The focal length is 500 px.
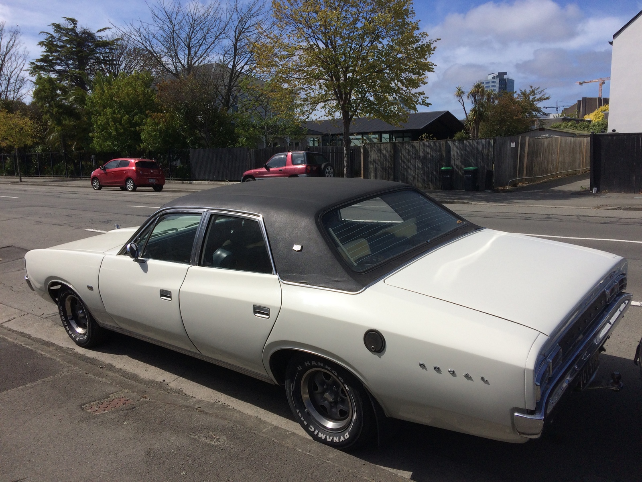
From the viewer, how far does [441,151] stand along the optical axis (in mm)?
20578

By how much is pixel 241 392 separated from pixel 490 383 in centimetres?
227

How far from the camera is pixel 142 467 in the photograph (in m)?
3.00

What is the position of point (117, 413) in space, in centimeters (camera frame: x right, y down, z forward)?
(-148, 125, 365)

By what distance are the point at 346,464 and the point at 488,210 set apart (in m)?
12.1

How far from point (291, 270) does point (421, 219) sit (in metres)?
1.32

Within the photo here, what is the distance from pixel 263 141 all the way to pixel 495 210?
25110mm

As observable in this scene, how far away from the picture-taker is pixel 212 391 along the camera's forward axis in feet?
13.2

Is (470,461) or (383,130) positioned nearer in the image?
(470,461)

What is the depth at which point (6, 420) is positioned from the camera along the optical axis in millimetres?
3607

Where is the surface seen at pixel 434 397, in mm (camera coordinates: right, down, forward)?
(565, 774, 2494)

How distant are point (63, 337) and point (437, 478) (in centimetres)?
414

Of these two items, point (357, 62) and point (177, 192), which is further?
point (177, 192)

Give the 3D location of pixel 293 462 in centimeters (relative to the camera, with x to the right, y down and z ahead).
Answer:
(-16, 131, 297)

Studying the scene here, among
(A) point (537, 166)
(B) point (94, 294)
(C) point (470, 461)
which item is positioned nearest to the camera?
(C) point (470, 461)

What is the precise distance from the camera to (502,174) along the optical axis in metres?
20.1

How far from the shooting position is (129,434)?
338 centimetres

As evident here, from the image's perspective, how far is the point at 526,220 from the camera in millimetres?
11922

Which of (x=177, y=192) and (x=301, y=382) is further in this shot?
(x=177, y=192)

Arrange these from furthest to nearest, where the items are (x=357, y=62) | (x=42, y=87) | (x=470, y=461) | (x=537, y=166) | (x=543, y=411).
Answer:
(x=42, y=87)
(x=537, y=166)
(x=357, y=62)
(x=470, y=461)
(x=543, y=411)

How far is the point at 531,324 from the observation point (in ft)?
7.94

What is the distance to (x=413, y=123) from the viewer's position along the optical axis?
128ft

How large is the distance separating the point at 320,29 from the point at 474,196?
27.2ft
